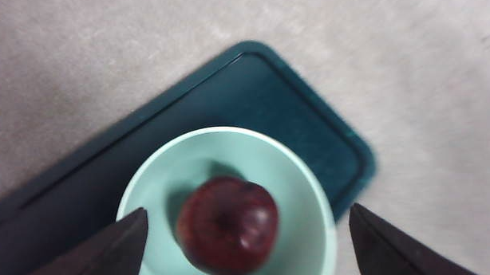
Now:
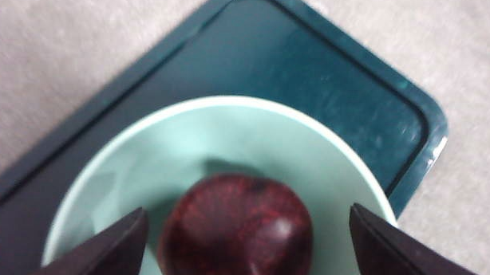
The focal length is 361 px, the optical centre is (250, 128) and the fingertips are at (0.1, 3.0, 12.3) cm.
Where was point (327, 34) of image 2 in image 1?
[302, 91]
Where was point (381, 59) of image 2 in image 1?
[337, 114]
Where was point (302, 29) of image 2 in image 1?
[284, 84]
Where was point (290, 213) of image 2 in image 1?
[267, 205]
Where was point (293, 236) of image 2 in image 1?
[268, 219]
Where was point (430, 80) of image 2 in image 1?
[370, 133]
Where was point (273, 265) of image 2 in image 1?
[254, 234]
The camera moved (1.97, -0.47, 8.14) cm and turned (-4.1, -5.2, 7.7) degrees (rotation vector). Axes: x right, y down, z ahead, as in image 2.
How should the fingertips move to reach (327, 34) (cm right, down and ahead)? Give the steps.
Match in image 1: (302, 91)
Lens distortion: small, but the shift is too small to rely on once the turn is undone
Depth ~ 22.6 cm
Right of the camera = (x - centre x) * depth / focal length = (327 - 250) * 22.6 / 361 = 4.8 cm
Down from the camera = (y - centre y) * depth / focal length = (34 - 128) * 22.6 / 361 = -5.9 cm
From the fingertips = (right, down, depth) - fingertips = (4.8, -5.9, 22.6) - (0.1, 3.0, 12.3) = (4.7, -8.9, 10.3) cm
Would the fingertips close on that exact spot? no
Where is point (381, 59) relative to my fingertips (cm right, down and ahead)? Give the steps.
Match in image 1: (337, 114)
Lens distortion: small, but the shift is too small to rely on once the turn is undone
Depth ~ 22.3 cm
Right of the camera = (x - centre x) * depth / focal length = (381 - 250) * 22.3 / 361 = 8.1 cm
Down from the camera = (y - centre y) * depth / focal length = (59 - 128) * 22.3 / 361 = -4.3 cm
From the fingertips = (right, down, depth) - fingertips = (8.1, -4.3, 22.3) - (0.1, 3.0, 12.3) = (8.0, -7.3, 10.0) cm
Would the fingertips close on that exact spot? no
